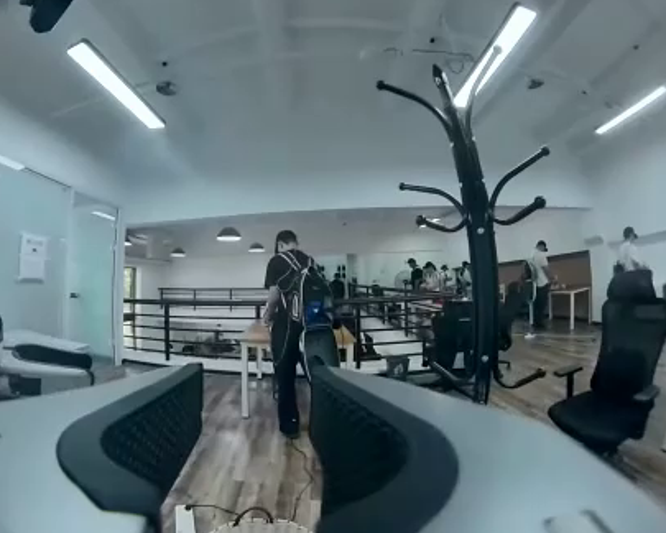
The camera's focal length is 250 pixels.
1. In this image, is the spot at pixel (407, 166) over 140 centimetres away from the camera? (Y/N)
Y
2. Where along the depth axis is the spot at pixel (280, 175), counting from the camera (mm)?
3049 millimetres.
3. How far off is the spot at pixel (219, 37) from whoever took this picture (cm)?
169.6 centimetres from the camera.
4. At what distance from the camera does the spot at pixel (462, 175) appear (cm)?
48.8 centimetres.
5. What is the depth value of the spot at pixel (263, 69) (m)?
Its depth is about 2.220 metres.
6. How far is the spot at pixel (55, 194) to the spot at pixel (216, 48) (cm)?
237.0 centimetres or so.
